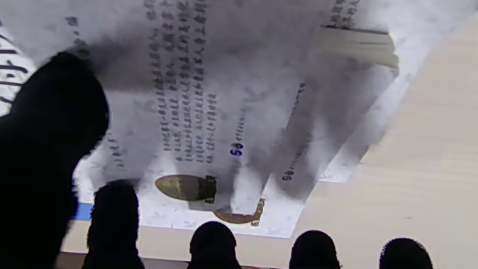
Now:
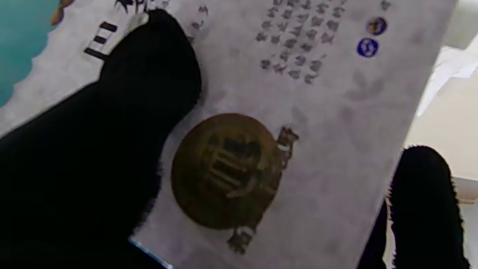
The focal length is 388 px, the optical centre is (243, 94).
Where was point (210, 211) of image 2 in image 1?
moved
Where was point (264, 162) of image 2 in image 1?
moved
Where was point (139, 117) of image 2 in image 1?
on the gripper
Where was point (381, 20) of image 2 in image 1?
moved
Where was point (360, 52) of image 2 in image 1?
moved
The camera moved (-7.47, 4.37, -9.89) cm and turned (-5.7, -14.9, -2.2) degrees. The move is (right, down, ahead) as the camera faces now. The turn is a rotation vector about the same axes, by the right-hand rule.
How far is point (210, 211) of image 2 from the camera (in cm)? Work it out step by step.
Same point in image 1: it moved, so can't triangulate
Depth ≈ 8.8 cm
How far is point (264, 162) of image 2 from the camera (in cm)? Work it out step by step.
Same point in image 1: it moved, so can't triangulate
Depth ≈ 8.7 cm
